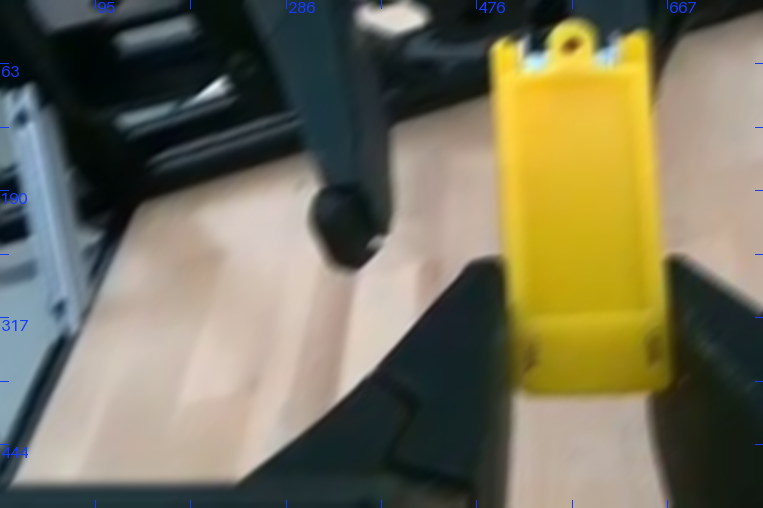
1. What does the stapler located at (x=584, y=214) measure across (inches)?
0.6 in
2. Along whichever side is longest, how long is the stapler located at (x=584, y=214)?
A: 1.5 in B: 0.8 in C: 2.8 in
A
